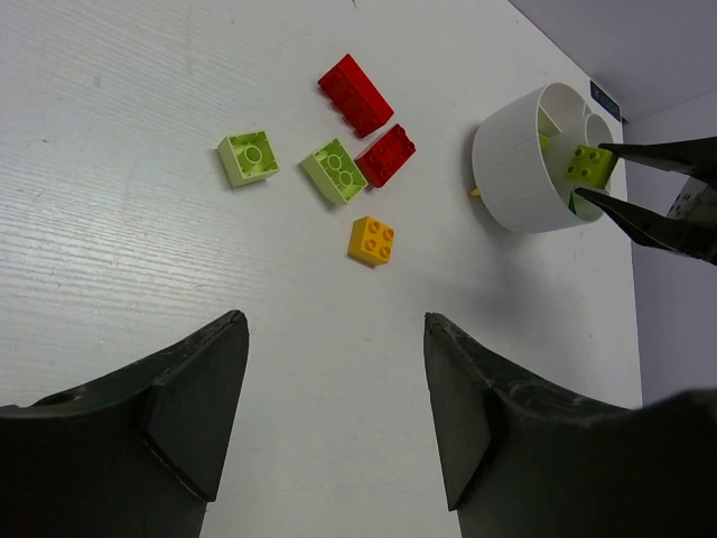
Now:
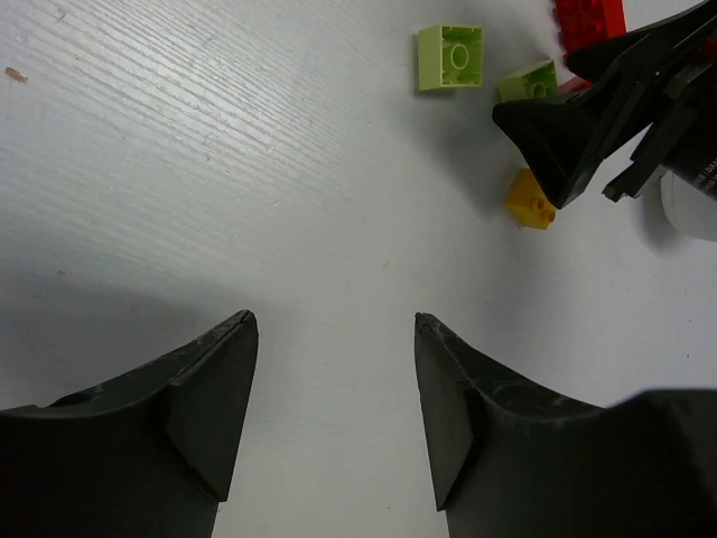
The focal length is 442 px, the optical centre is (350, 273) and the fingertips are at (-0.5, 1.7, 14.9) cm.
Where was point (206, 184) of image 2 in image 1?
[60, 305]
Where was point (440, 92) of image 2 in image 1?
[251, 183]
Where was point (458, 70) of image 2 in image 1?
[256, 163]
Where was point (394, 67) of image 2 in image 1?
[206, 176]
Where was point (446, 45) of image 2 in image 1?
[239, 149]
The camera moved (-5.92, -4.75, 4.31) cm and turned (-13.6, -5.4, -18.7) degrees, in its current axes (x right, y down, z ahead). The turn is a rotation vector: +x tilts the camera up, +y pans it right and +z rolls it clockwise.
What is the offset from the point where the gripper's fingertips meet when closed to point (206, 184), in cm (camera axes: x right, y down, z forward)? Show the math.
Same point in image 1: (60, 305)
Lens distortion: small
Corrected for the turn = (60, 305) rotated by (13.6, 5.4, 18.7) degrees = (129, 115)
Parallax in x = 129 - 206 = -77 px
Pixels from centre = 129 - 350 = -221 px
Depth = (focal length * move right - pixels from centre * move ahead) / parallax = (442 * (-5.92) - (-221) * 4.31) / (-77) = (-2616.64 - (-952.51)) / (-77) = -1664.13 / (-77) = 21.6 cm
Right of the camera = (x - centre x) * depth / focal length = (206 - 350) * 21.6 / 442 = -7.0 cm
Down from the camera = (y - centre y) * depth / focal length = (184 - 273) * 21.6 / 442 = -4.3 cm
Offset = (right, down, depth) - fingertips = (-7.0, -4.3, 21.6) - (-0.5, 1.7, 14.9) = (-6.5, -6.0, 6.7) cm
Between the fingers? no
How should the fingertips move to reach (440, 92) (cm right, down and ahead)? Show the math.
Same point in image 1: (251, 183)
Lens distortion: small
Corrected for the turn = (251, 183) rotated by (13.6, 5.4, 18.7) degrees = (341, 47)
Parallax in x = 341 - 440 = -99 px
Pixels from centre = 341 - 350 = -9 px
Depth = (focal length * move right - pixels from centre * move ahead) / parallax = (442 * (-5.92) - (-9) * 4.31) / (-99) = (-2616.64 - (-38.79)) / (-99) = -2577.85 / (-99) = 26.0 cm
Right of the camera = (x - centre x) * depth / focal length = (440 - 350) * 26.0 / 442 = 5.3 cm
Down from the camera = (y - centre y) * depth / focal length = (92 - 273) * 26.0 / 442 = -10.6 cm
Offset = (right, down, depth) - fingertips = (5.3, -10.6, 26.0) - (-0.5, 1.7, 14.9) = (5.8, -12.3, 11.1) cm
Between the fingers? no
